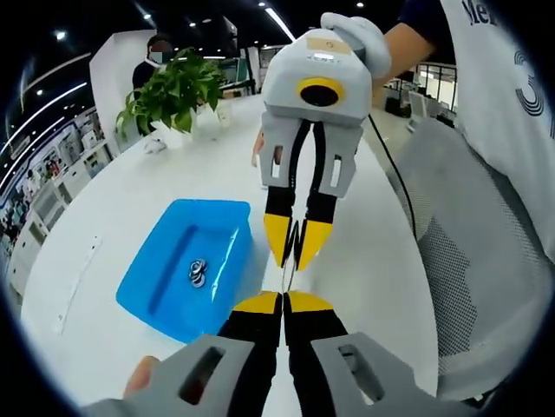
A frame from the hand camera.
**Question:** Estimate depth: the spot at (153, 220). Give it in centimeters. A rough figure will do.
**Answer:** 28cm

**Question:** For my depth test, please say which of the spot at (381, 127) and the spot at (183, 161) is the farther object.
**Answer:** the spot at (381, 127)

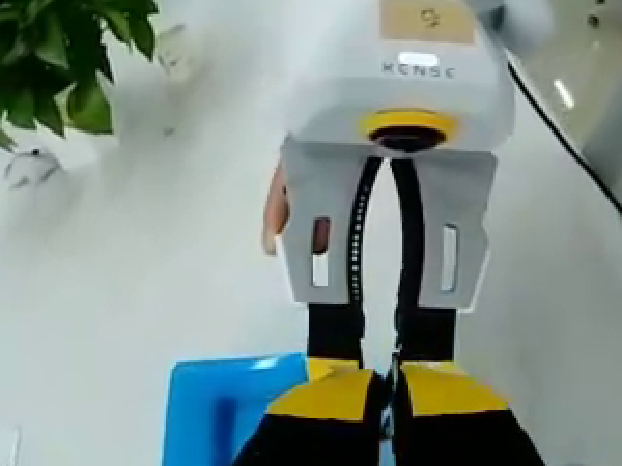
**Question:** Estimate depth: the spot at (517, 237). Give it in centimeters. A rough figure will do.
**Answer:** 33cm

**Question:** For my depth test, please say which of the spot at (573, 384) and the spot at (154, 216) is the farther object.
**Answer:** the spot at (154, 216)

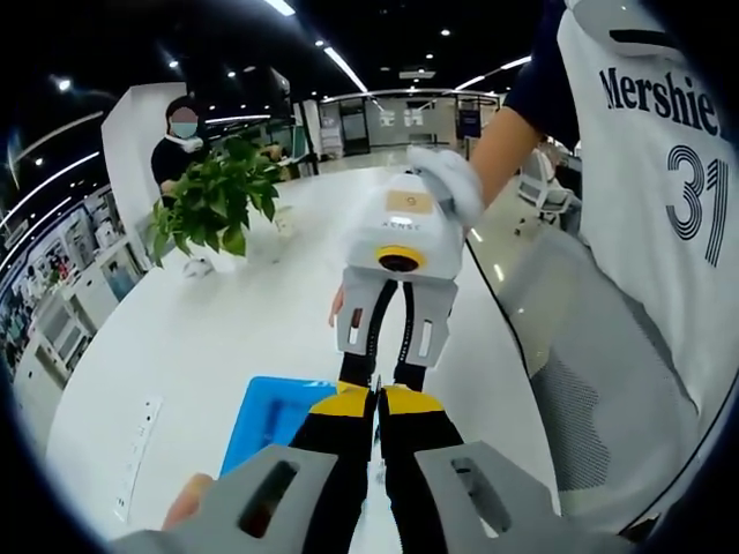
**Question:** Estimate depth: the spot at (410, 391). Give it in centimeters. A rough figure will do.
**Answer:** 10cm

